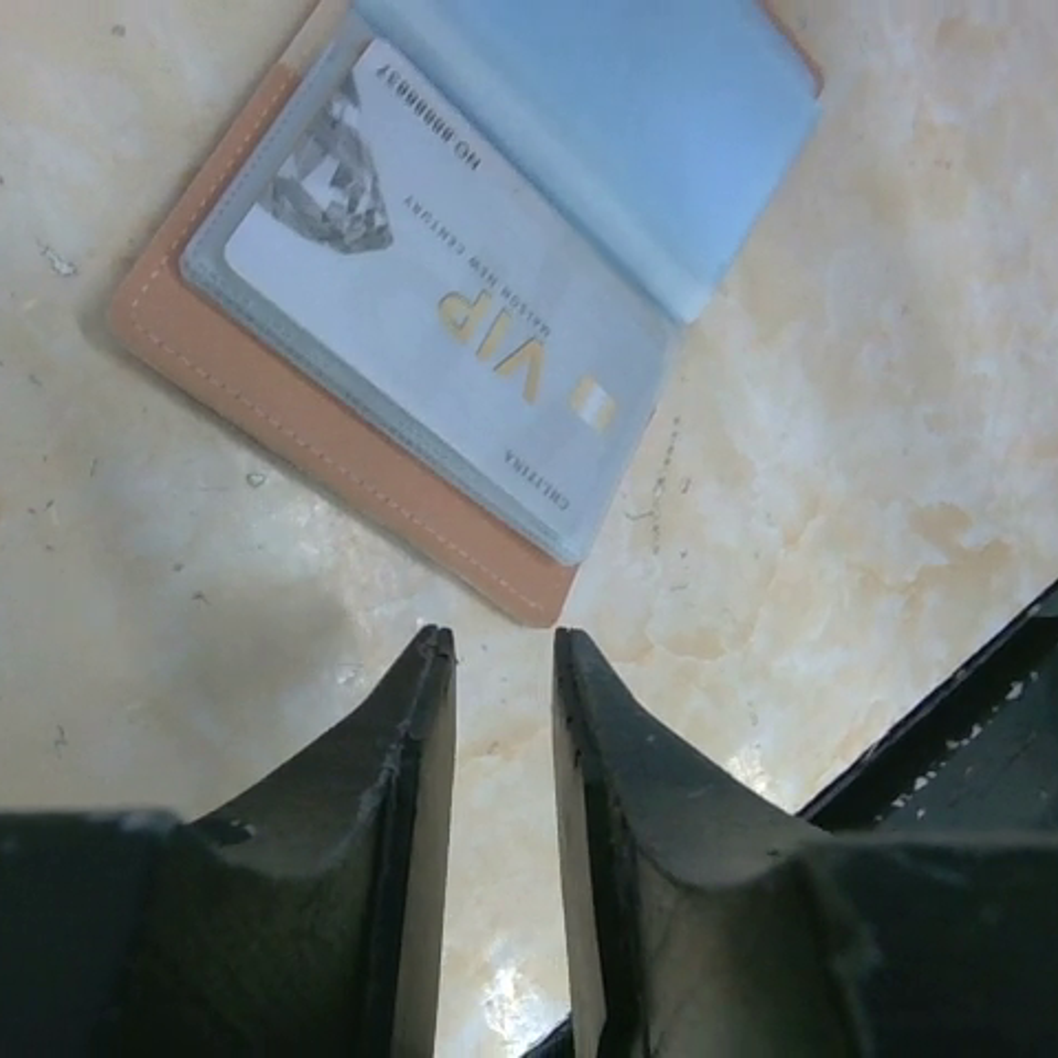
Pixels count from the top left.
Figure out the length of the white VIP card seen at (463,320). Measure in cm. A rough figure will do. Tell me briefly.
Answer: 9 cm end to end.
At what distance from the camera does the white VIP card seen at (463,320) appear (cm)? A rough figure will do. Tell me briefly.
Answer: Approximately 18 cm.
